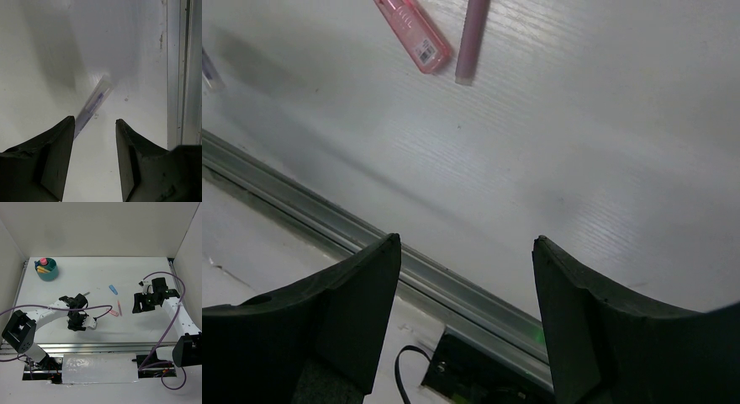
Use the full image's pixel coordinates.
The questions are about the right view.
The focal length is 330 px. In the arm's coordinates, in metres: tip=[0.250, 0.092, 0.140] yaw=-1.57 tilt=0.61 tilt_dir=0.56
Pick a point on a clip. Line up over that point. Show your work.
Clip: pixel (412, 34)
Going straight down, the gripper lands at: (529, 170)
Error right in the picture ≈ -0.088 m
Error up in the picture ≈ 0.099 m
Picture right, in the arm's axes = (cos(yaw), sin(yaw)) = (cos(-1.57), sin(-1.57)) = (0.001, -1.000)
Picture up, in the arm's axes = (-sin(yaw), cos(yaw)) = (1.000, 0.001)
Move = error right · picture right + error up · picture up = -0.088 · (0.001, -1.000) + 0.099 · (1.000, 0.001) = (0.099, 0.088) m
New position = tip + move = (0.250, 0.092) + (0.099, 0.088) = (0.349, 0.180) m
Distance to move = √(0.099² + 0.088²) = 0.132 m
Lined up already (within 0.02 m)? 0.132 ≥ 0.02, so no
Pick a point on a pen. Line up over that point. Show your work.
Pen: pixel (473, 38)
Going straight down, the gripper lands at: (529, 170)
Error right in the picture ≈ -0.042 m
Error up in the picture ≈ 0.095 m
Picture right, in the arm's axes = (cos(yaw), sin(yaw)) = (cos(-1.57), sin(-1.57)) = (0.001, -1.000)
Picture up, in the arm's axes = (-sin(yaw), cos(yaw)) = (1.000, 0.001)
Move = error right · picture right + error up · picture up = -0.042 · (0.001, -1.000) + 0.095 · (1.000, 0.001) = (0.095, 0.042) m
New position = tip + move = (0.250, 0.092) + (0.095, 0.042) = (0.345, 0.134) m
Distance to move = √(0.095² + 0.042²) = 0.104 m
Lined up already (within 0.02 m)? 0.104 ≥ 0.02, so no
